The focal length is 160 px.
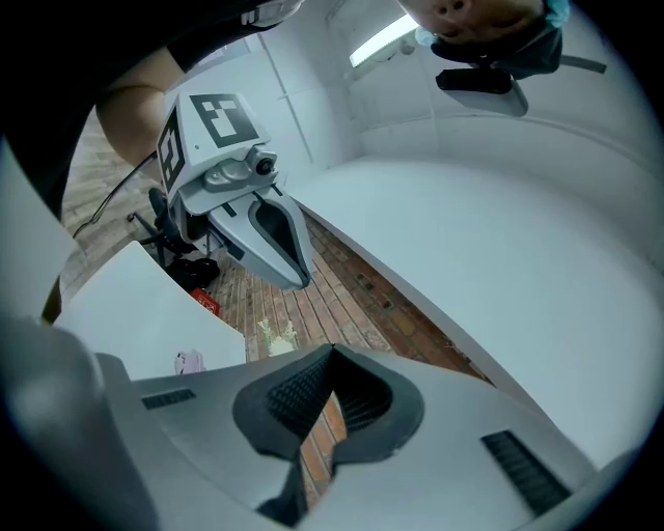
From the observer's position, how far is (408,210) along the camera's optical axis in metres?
0.718

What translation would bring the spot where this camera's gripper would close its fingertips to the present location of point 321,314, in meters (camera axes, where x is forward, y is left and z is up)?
(0.515, 0.046, -0.143)

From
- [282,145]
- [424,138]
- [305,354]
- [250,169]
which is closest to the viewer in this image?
[305,354]

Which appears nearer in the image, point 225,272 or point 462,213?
point 462,213

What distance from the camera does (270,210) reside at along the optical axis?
0.495 feet

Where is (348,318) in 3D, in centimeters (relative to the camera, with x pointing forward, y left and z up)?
(57.0, -5.2, -19.6)

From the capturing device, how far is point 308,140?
6.996 ft

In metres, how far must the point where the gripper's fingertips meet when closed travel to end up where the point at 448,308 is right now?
0.379

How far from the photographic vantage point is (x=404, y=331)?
467 mm

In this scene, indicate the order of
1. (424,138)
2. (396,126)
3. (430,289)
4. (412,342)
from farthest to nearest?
(396,126), (424,138), (412,342), (430,289)

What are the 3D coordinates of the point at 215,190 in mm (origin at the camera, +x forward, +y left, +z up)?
(98, 93, 60)

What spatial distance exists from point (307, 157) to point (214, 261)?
2.140 m

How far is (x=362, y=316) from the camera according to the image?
0.558m

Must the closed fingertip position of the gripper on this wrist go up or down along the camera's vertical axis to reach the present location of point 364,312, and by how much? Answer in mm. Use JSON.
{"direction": "down", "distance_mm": 118}

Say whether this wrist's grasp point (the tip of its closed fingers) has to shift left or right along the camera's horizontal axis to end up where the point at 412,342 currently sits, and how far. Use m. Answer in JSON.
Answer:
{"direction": "right", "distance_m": 0.250}

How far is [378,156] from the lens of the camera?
7.116ft

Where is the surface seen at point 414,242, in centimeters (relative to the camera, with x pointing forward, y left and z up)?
(54.5, -29.9, 9.1)

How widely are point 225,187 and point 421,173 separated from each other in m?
1.415

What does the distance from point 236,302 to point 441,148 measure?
2.407 metres

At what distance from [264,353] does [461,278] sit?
74.1cm

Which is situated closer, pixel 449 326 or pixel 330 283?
pixel 449 326

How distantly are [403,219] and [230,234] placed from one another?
0.718 metres

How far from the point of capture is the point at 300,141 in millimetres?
2092

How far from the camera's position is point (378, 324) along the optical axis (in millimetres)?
517

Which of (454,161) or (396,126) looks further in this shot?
(396,126)

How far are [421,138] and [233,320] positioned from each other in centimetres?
253.3

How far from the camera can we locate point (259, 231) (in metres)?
0.129
